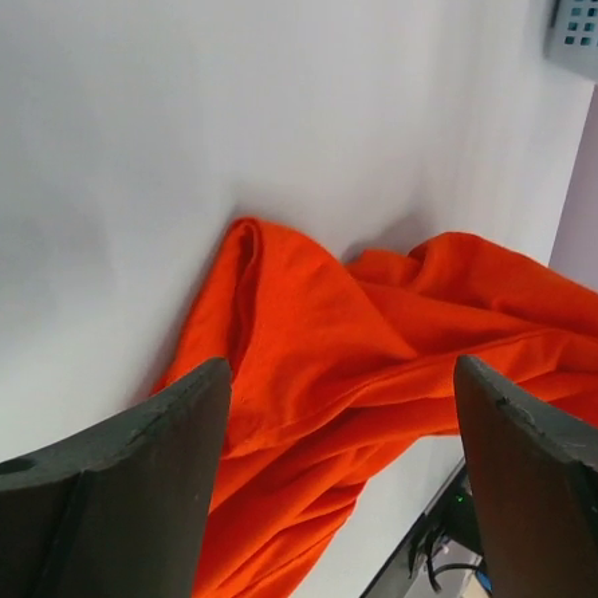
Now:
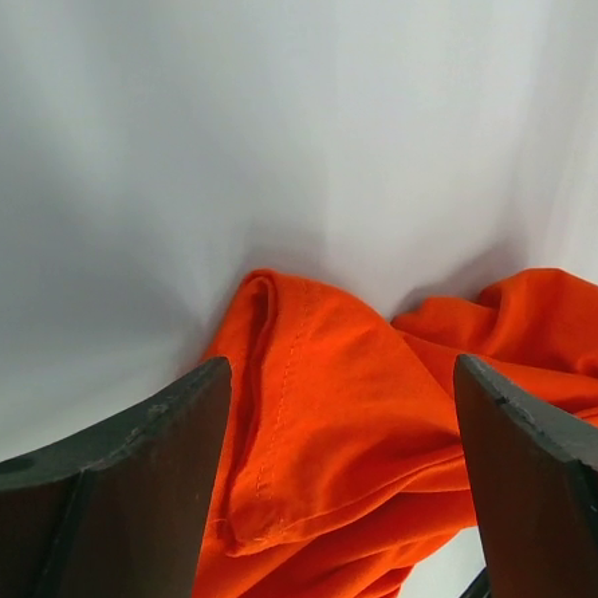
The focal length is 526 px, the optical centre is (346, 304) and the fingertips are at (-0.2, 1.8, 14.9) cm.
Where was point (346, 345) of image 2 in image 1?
[310, 282]
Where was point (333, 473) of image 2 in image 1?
[299, 389]
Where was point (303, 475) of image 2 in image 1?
[277, 390]
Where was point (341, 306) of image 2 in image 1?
[307, 251]
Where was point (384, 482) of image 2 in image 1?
[337, 396]
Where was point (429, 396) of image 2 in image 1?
[373, 325]
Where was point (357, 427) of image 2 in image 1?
[317, 350]
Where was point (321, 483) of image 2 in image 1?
[290, 397]
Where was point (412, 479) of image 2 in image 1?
[359, 393]
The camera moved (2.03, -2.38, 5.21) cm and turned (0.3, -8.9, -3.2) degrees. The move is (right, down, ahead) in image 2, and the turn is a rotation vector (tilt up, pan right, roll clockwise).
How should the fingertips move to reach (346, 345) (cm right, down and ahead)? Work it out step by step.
In image 1: (310, 282)
Lens distortion: small
Without the rotation = (310, 282) rotated by (-0.3, 8.9, 3.2) degrees = (393, 285)
Shift in y = 285 - 345 = -60 px
Pixels from centre = 285 - 304 = -19 px
Depth = (focal length * move down - pixels from centre * move ahead) / shift = (526 * (-2.38) - (-19) * 5.21) / (-60) = (-1251.88 - (-98.99)) / (-60) = -1152.89 / (-60) = 19.2 cm
Right of the camera = (x - centre x) * depth / focal length = (346 - 346) * 19.2 / 526 = 0.0 cm
Down from the camera = (y - centre y) * depth / focal length = (345 - 304) * 19.2 / 526 = 1.5 cm
Offset = (right, down, depth) - fingertips = (0.0, 1.5, 19.2) - (-0.2, 1.8, 14.9) = (0.2, -0.3, 4.3) cm
Between the fingers? no
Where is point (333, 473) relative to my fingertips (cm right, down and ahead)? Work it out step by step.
In image 1: (299, 389)
Lens distortion: small
Without the rotation = (299, 389) rotated by (-0.3, 8.9, 3.2) degrees = (376, 391)
Shift in y = 391 - 473 = -82 px
Pixels from centre = 391 - 304 = 87 px
Depth = (focal length * move down - pixels from centre * move ahead) / shift = (526 * (-2.38) - 87 * 5.21) / (-82) = (-1251.88 - 453.27) / (-82) = -1705.15 / (-82) = 20.8 cm
Right of the camera = (x - centre x) * depth / focal length = (333 - 346) * 20.8 / 526 = -0.5 cm
Down from the camera = (y - centre y) * depth / focal length = (473 - 304) * 20.8 / 526 = 6.7 cm
Offset = (right, down, depth) - fingertips = (-0.5, 6.7, 20.8) - (-0.2, 1.8, 14.9) = (-0.3, 4.9, 5.9) cm
Between the fingers? no
